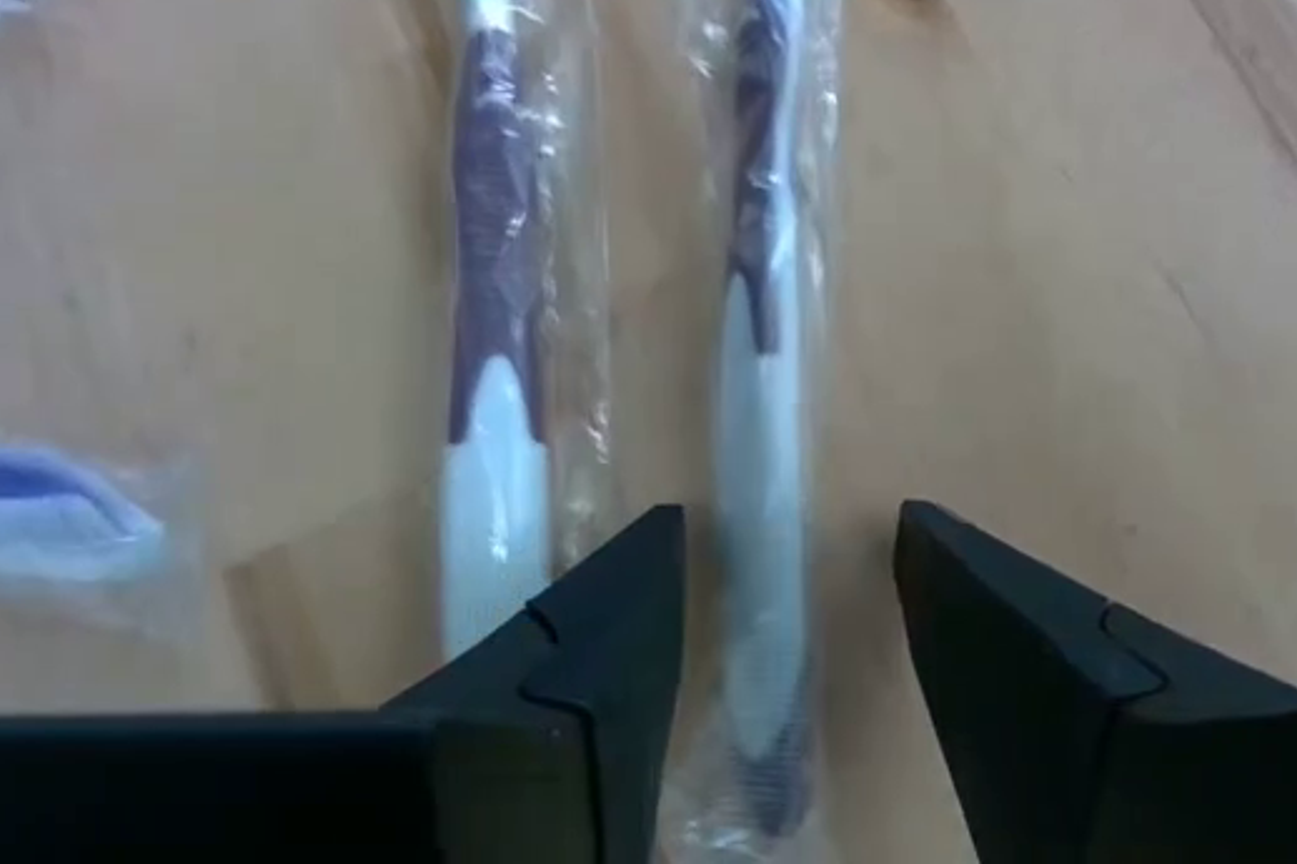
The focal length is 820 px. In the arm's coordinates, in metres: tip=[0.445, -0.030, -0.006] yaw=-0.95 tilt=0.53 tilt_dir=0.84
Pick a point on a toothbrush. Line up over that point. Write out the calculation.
Toothbrush: at (494, 472)
Where the gripper would land: (810, 544)
Gap right in the image ≈ -0.042 m
Gap up in the image ≈ 0.009 m
Image right, in the arm's axes = (cos(yaw), sin(yaw)) = (cos(-0.95), sin(-0.95)) = (0.582, -0.813)
Image up, in the arm's axes = (-sin(yaw), cos(yaw)) = (0.813, 0.582)
Move = gap right × image right + gap up × image up = -0.042 × (0.582, -0.813) + 0.009 × (0.813, 0.582) = (-0.017, 0.039) m
Goal = tip + move = (0.445, -0.030) + (-0.017, 0.039) = (0.428, 0.009) m
Distance to move = √((-0.017)² + 0.039²) = 0.043 m
Lined up before the move (within 0.02 m)? 0.043 ≥ 0.02, so no
